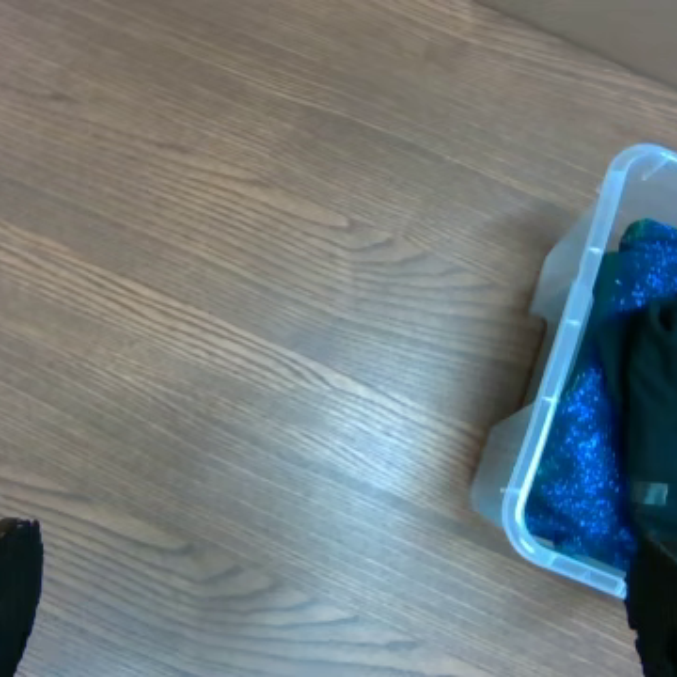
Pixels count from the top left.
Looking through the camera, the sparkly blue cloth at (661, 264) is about 393 millimeters away.
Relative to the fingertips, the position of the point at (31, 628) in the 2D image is lower.
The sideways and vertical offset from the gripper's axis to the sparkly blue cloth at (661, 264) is 213 millimeters right and 56 millimeters down.
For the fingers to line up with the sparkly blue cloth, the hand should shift 213 millimeters right.
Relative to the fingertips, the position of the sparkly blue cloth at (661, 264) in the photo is higher.
